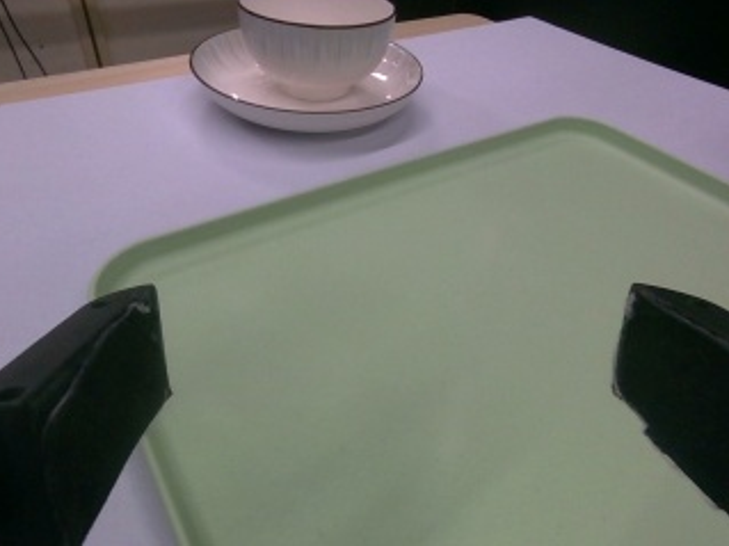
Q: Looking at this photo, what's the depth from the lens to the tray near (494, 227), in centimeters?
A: Around 29.7 centimeters
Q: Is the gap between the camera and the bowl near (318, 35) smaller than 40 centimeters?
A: Yes
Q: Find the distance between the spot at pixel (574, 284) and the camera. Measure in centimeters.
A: Around 26.9 centimeters
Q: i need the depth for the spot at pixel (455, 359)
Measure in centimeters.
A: Around 22.4 centimeters
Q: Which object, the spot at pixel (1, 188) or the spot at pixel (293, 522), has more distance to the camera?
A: The spot at pixel (1, 188)
